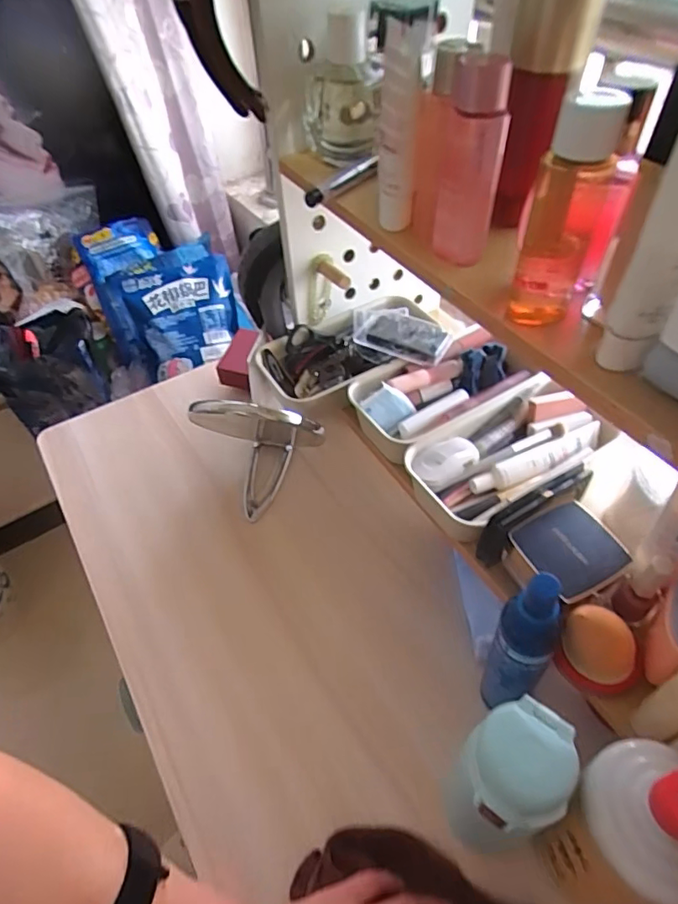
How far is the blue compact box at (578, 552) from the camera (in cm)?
40.1
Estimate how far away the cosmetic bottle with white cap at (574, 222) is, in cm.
27.2
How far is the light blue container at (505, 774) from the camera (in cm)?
35.9
